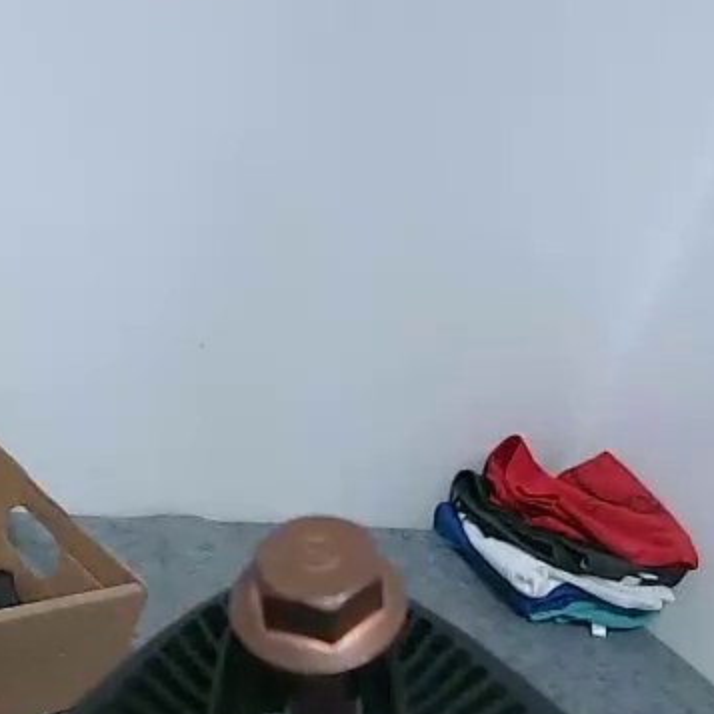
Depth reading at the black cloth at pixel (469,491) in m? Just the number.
0.776

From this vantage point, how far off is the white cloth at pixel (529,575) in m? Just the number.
0.710

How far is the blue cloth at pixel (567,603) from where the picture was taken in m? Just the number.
0.719

